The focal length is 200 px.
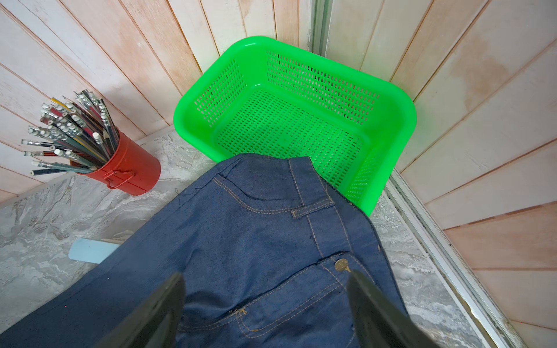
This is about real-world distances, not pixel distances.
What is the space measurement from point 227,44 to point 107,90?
26.2 centimetres

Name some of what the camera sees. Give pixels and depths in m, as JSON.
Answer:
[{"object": "brass button", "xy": [341, 264], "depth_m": 0.264}, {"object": "green basket", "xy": [401, 121], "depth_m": 0.306}, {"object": "plank wall", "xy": [496, 180], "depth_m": 0.253}, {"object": "red pencil cup", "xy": [132, 171], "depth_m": 0.373}]

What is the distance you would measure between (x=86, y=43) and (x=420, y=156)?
0.610 meters

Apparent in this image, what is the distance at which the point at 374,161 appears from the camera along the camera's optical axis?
32.0cm

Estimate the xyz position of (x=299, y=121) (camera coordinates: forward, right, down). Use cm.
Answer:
(43.8, 7.0, -10.5)

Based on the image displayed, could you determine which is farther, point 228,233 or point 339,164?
point 339,164

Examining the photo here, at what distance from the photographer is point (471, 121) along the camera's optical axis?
10.00 inches

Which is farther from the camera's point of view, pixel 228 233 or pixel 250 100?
pixel 250 100

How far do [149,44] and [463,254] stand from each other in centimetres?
67.2

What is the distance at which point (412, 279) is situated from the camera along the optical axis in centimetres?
30.0

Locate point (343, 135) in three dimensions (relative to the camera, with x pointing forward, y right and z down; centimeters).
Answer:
(41.2, 16.0, -7.2)

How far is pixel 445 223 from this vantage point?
0.354 metres

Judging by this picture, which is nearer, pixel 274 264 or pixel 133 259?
pixel 274 264

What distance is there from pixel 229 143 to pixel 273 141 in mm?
102

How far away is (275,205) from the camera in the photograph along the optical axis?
0.270m

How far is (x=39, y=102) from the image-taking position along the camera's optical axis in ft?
1.204

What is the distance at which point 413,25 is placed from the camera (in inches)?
10.71

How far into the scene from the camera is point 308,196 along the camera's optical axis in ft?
0.900
